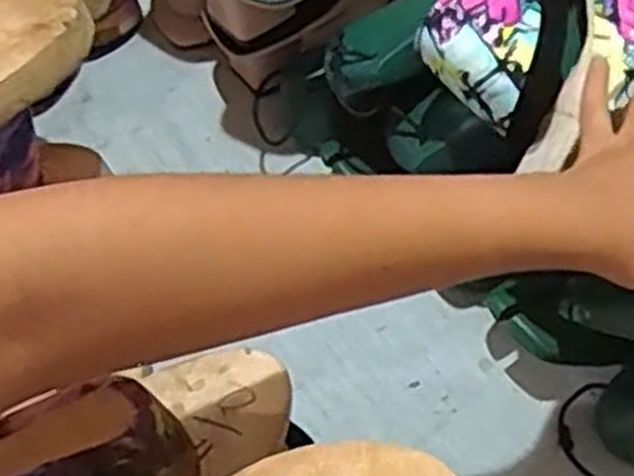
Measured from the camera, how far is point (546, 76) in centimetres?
46.5

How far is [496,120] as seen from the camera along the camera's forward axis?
48.1cm

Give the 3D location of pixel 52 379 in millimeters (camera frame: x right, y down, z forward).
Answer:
(-86, 46, 308)

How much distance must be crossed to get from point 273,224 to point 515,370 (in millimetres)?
317

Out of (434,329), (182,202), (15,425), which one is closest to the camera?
(182,202)

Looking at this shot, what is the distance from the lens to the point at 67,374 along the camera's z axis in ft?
1.015

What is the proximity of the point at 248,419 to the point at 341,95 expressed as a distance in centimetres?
22.6

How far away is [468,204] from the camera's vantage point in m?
0.339

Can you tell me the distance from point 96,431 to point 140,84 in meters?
0.426

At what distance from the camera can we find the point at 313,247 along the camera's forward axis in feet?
1.039

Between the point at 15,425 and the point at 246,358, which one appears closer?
the point at 15,425

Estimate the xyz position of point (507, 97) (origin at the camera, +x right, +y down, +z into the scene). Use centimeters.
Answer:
(10.0, -7.4, 46.8)

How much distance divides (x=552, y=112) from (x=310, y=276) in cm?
21.6

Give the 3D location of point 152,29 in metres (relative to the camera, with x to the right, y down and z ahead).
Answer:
(-0.132, -0.170, 0.746)

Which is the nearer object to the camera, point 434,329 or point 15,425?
point 15,425

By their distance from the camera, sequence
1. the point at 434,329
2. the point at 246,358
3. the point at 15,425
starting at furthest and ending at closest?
the point at 434,329 > the point at 246,358 > the point at 15,425

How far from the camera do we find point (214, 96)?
722mm

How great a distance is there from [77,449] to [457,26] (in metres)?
0.286

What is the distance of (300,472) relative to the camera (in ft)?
1.146

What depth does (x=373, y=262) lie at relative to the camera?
323 millimetres

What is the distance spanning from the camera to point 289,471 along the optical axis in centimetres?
35.0

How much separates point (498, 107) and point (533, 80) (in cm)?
2.4
